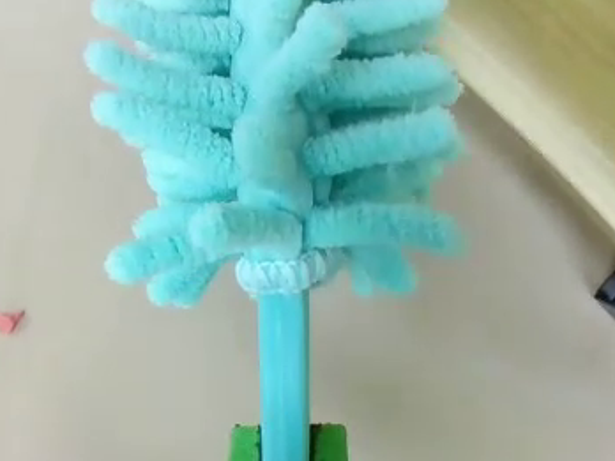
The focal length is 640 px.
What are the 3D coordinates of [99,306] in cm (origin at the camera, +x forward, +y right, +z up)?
(39.3, -13.3, -4.7)

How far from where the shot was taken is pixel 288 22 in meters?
0.104

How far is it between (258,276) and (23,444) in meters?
0.382

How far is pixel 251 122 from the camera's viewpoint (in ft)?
0.337

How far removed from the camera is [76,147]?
1.297ft

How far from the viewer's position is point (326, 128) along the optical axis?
109 millimetres

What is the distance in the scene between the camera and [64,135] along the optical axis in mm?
397

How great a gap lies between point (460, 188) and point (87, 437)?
288 millimetres

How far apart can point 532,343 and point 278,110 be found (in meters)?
0.283

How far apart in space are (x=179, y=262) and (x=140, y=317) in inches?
11.40

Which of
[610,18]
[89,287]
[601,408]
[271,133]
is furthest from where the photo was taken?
[89,287]

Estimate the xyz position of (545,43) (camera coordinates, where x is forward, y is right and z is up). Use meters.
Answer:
(0.187, 0.075, 0.060)

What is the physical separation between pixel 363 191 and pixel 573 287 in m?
0.267

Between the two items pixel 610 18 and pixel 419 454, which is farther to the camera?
pixel 419 454

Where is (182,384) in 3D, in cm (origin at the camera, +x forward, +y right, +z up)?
(38.2, -7.7, -9.5)

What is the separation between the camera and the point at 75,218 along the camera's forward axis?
1.299 feet

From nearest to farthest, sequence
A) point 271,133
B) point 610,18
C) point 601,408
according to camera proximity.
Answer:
point 271,133 → point 610,18 → point 601,408

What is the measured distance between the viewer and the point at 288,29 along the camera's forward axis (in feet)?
0.343

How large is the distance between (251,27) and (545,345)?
0.291m

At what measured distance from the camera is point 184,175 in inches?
4.39

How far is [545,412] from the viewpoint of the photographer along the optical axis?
0.339m

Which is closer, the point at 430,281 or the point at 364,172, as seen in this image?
the point at 364,172

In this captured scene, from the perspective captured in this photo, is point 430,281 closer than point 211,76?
No
